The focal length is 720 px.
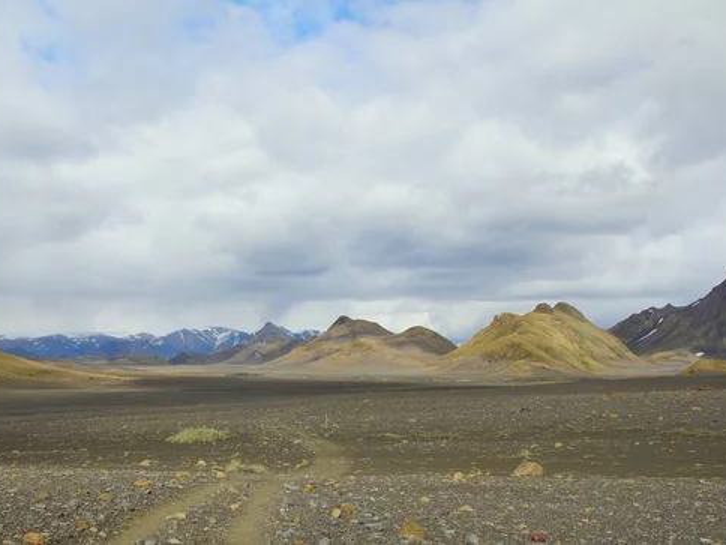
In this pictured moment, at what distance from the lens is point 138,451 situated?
32622mm

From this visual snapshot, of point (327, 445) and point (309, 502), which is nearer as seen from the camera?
point (309, 502)

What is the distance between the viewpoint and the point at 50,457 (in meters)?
30.8

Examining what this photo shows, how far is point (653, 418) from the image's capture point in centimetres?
4107

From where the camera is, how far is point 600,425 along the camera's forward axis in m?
38.7

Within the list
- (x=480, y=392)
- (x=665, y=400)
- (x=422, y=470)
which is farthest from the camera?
(x=480, y=392)

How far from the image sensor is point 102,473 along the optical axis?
69.1 feet

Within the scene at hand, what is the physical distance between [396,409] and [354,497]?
36221 mm

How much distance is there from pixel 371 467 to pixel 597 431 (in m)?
15.1

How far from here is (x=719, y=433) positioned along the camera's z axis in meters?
35.0

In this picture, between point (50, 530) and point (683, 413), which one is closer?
point (50, 530)

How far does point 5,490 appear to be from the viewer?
16.3 meters

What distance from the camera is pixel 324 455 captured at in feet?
101

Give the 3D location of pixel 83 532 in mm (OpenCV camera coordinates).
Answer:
(-5099, 4733, 12842)

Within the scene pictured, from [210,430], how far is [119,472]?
1458 centimetres

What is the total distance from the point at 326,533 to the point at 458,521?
9.32ft

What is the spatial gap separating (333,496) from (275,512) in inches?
89.6

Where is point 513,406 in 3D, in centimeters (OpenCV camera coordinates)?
(1072, 952, 5150)

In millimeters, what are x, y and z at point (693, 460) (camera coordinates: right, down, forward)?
(12372, 7031, 27357)

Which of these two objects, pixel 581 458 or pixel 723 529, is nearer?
pixel 723 529

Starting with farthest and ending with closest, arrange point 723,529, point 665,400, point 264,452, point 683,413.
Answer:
point 665,400, point 683,413, point 264,452, point 723,529

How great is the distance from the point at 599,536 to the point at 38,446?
29681 mm

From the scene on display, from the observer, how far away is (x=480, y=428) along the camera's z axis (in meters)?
39.1
